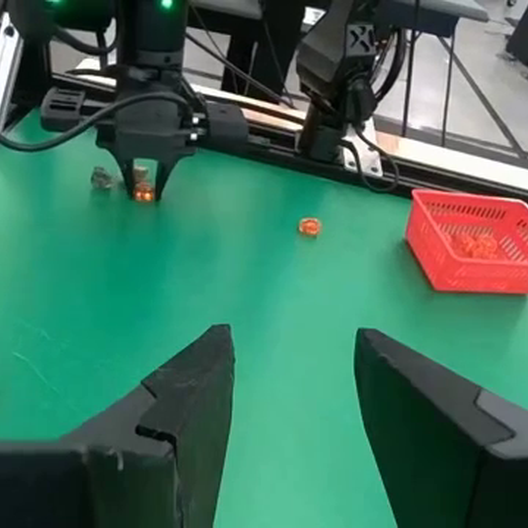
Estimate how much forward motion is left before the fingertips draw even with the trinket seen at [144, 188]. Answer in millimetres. 398 millimeters
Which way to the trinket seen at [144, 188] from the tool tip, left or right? left
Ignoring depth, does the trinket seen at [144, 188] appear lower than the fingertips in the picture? no
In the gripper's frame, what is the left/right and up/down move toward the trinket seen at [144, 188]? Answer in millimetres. 124 millimeters to the left and 43 millimeters down
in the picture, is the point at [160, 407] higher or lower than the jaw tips lower
